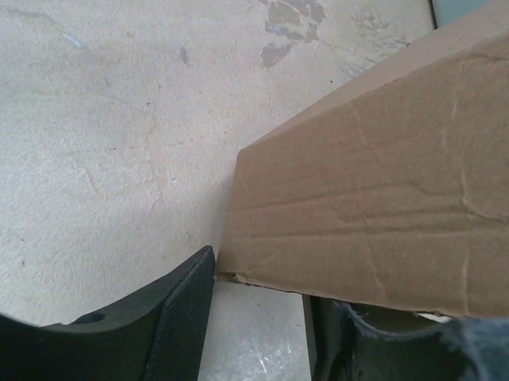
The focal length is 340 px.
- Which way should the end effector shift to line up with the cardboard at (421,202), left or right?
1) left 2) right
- 2
